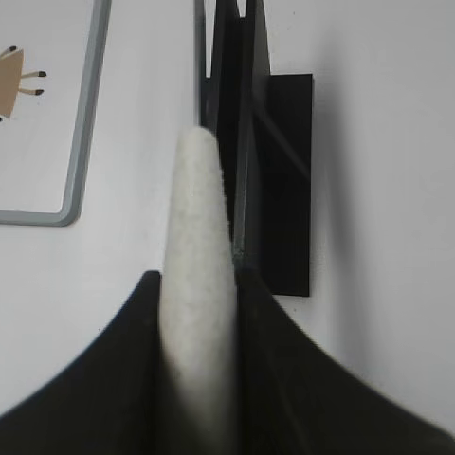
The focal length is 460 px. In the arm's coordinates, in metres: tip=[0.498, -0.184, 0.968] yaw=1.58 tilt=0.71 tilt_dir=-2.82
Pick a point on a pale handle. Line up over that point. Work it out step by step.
Pale handle: at (199, 275)
Going straight down, the gripper lands at: (200, 307)
Gap right in the picture ≈ 0.005 m
Gap up in the picture ≈ 0.006 m
Picture right, in the arm's axes = (cos(yaw), sin(yaw)) = (cos(1.58), sin(1.58)) = (-0.009, 1.000)
Picture up, in the arm's axes = (-sin(yaw), cos(yaw)) = (-1.000, -0.009)
Move = gap right × picture right + gap up × picture up = 0.005 × (-0.009, 1.000) + 0.006 × (-1.000, -0.009) = (-0.006, 0.005) m
New position = tip + move = (0.498, -0.184) + (-0.006, 0.005) = (0.492, -0.179) m
Length of the move = √((-0.006)² + 0.005²) = 0.008 m
Lined up before the move (within 0.02 m)? 0.008 < 0.02, so yes
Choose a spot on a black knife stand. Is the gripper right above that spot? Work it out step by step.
Black knife stand: at (255, 143)
Going straight down, the gripper lands at: (200, 307)
Gap right in the picture ≈ 0.005 m
Gap up in the picture ≈ 0.081 m
Picture right, in the arm's axes = (cos(yaw), sin(yaw)) = (cos(1.58), sin(1.58)) = (-0.009, 1.000)
Picture up, in the arm's axes = (-sin(yaw), cos(yaw)) = (-1.000, -0.009)
Move = gap right × picture right + gap up × picture up = 0.005 × (-0.009, 1.000) + 0.081 × (-1.000, -0.009) = (-0.081, 0.004) m
New position = tip + move = (0.498, -0.184) + (-0.081, 0.004) = (0.417, -0.180) m
Length of the move = √((-0.081)² + 0.004²) = 0.081 m
Lined up (within 0.02 m)? 0.081 ≥ 0.02, so no
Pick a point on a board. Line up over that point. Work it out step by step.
Board: at (44, 143)
Going straight down, the gripper lands at: (200, 307)
Gap right in the picture ≈ -0.167 m
Gap up in the picture ≈ 0.132 m
Picture right, in the arm's axes = (cos(yaw), sin(yaw)) = (cos(1.58), sin(1.58)) = (-0.009, 1.000)
Picture up, in the arm's axes = (-sin(yaw), cos(yaw)) = (-1.000, -0.009)
Move = gap right × picture right + gap up × picture up = -0.167 × (-0.009, 1.000) + 0.132 × (-1.000, -0.009) = (-0.130, -0.168) m
New position = tip + move = (0.498, -0.184) + (-0.130, -0.168) = (0.368, -0.352) m
Length of the move = √((-0.130)² + (-0.168)²) = 0.212 m
Lined up before the move (within 0.02 m)? 0.212 ≥ 0.02, so no
